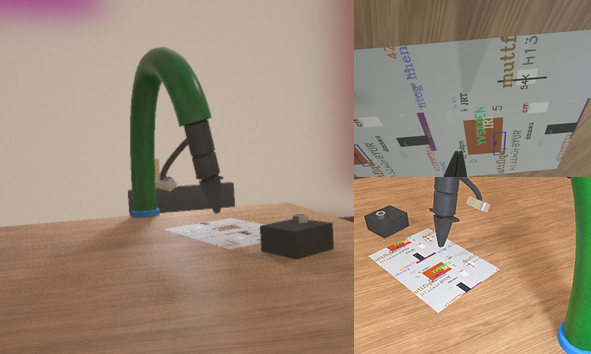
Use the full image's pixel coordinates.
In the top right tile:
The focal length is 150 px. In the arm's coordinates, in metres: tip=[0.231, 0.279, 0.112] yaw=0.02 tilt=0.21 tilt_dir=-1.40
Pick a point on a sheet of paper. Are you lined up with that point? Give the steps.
Sheet of paper: at (469, 104)
Going straight down, the gripper lands at: (460, 117)
Gap right in the picture ≈ 0.010 m
Gap up in the picture ≈ 0.017 m
Picture right, in the arm's axes = (cos(yaw), sin(yaw)) = (cos(0.02), sin(0.02)) = (1.000, 0.020)
Picture up, in the arm's axes = (-sin(yaw), cos(yaw)) = (-0.020, 1.000)
Move = gap right × picture right + gap up × picture up = 0.010 × (1.000, 0.020) + 0.017 × (-0.020, 1.000) = (0.010, 0.017) m
New position = tip + move = (0.231, 0.279) + (0.010, 0.017) = (0.241, 0.296) m
Distance to move = √(0.010² + 0.017²) = 0.01972 m
Lined up (within 0.02 m)? 0.01972 < 0.02, so yes
